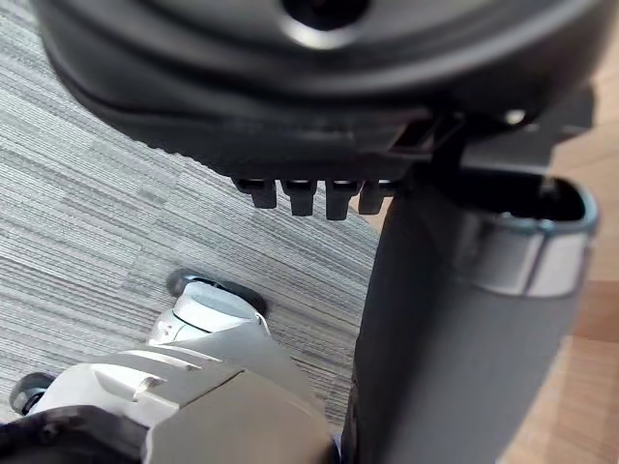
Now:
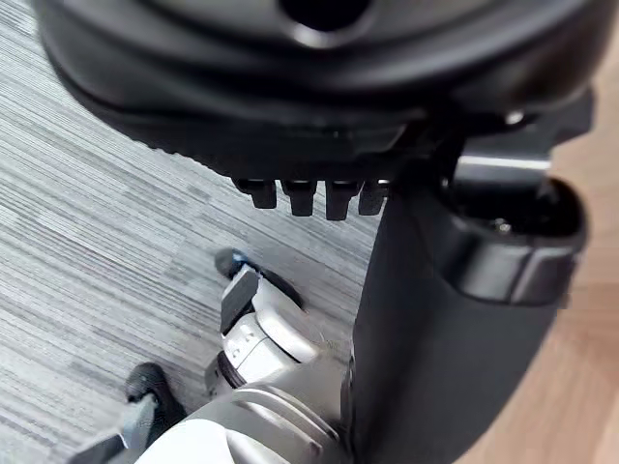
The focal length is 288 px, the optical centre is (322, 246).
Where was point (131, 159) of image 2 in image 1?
[67, 161]
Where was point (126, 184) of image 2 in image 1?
[63, 189]
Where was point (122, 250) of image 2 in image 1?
[68, 265]
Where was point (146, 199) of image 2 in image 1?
[89, 206]
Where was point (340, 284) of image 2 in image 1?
[306, 281]
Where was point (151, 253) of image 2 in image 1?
[103, 266]
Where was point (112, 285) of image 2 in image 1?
[61, 304]
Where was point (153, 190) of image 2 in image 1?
[98, 196]
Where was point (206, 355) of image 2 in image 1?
hidden
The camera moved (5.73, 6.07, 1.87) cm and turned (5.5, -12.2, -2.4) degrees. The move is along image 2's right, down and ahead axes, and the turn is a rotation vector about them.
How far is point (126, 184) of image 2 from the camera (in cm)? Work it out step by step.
In image 1: (63, 189)
Lens distortion: small
Without the rotation = (63, 189) rotated by (-5.5, 12.2, 2.4) degrees = (161, 215)
Shift in x = 161 - 126 = 35 px
Pixels from centre = 161 - 322 = -161 px
Depth = (focal length * move right - pixels from centre * move ahead) / shift = (288 * 5.73 - (-161) * 1.87) / 35 = (1650.24 - (-301.07)) / 35 = 1951.31 / 35 = 55.8 cm
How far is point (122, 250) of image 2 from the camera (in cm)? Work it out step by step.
In image 1: (68, 265)
Lens distortion: small
Without the rotation = (68, 265) rotated by (-5.5, 12.2, 2.4) degrees = (158, 280)
Shift in x = 158 - 122 = 36 px
Pixels from centre = 158 - 322 = -164 px
Depth = (focal length * move right - pixels from centre * move ahead) / shift = (288 * 5.73 - (-164) * 1.87) / 36 = (1650.24 - (-306.68)) / 36 = 1956.92 / 36 = 54.4 cm
